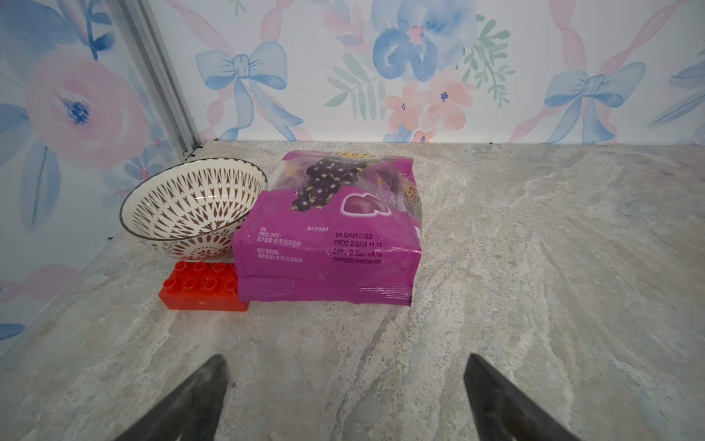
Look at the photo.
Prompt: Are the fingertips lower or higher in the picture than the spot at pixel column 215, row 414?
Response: Higher

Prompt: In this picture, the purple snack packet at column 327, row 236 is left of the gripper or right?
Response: Left

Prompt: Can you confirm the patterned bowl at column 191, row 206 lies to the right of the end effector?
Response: No

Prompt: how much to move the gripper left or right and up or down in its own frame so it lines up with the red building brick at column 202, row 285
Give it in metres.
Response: 0.114 m to the left, then 0.040 m down

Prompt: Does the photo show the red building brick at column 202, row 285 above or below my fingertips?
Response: Above

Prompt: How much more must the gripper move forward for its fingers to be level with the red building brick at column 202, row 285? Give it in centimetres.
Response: 9.1 cm

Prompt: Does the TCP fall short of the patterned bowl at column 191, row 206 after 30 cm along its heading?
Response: No

